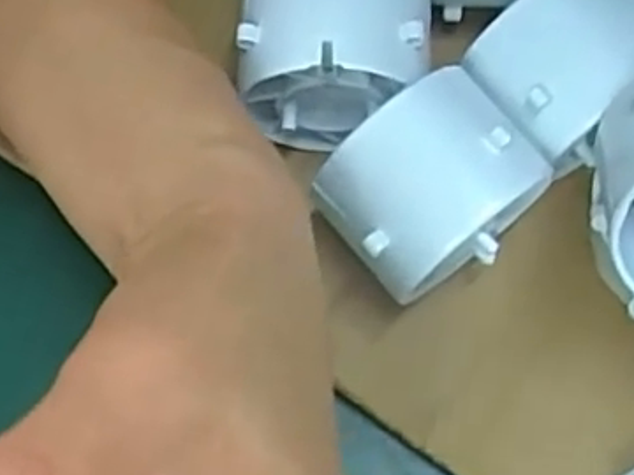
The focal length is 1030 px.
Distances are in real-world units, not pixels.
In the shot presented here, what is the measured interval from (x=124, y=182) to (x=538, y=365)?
11.6cm

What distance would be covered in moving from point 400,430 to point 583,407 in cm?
4.5

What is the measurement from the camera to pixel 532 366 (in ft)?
0.872

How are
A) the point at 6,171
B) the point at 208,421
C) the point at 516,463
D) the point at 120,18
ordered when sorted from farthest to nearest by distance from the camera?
1. the point at 6,171
2. the point at 516,463
3. the point at 120,18
4. the point at 208,421

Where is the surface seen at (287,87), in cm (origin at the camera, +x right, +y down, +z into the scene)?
(-0.7, -3.7, 24.9)

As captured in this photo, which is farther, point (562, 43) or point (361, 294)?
point (361, 294)

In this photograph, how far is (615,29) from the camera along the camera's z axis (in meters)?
0.248

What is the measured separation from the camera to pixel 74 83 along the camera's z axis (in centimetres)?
22.8

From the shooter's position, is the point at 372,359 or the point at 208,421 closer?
the point at 208,421

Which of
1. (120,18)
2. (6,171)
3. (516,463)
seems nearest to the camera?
(120,18)

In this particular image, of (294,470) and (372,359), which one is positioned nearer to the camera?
(294,470)

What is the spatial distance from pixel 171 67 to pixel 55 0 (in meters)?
0.037

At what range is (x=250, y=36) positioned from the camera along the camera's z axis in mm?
249

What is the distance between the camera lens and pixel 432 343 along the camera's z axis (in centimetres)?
26.9

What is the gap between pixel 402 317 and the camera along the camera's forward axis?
10.72 inches

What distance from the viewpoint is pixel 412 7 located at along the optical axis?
0.808ft

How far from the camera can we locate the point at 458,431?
0.263 metres

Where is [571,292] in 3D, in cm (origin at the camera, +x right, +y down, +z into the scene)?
(6.6, 1.4, 27.4)

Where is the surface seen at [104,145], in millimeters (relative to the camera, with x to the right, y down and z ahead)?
(-46, -20, 222)

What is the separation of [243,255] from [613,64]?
0.360 ft

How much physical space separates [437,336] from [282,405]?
10.4cm

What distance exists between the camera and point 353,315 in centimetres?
27.1

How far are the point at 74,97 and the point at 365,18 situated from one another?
0.233ft
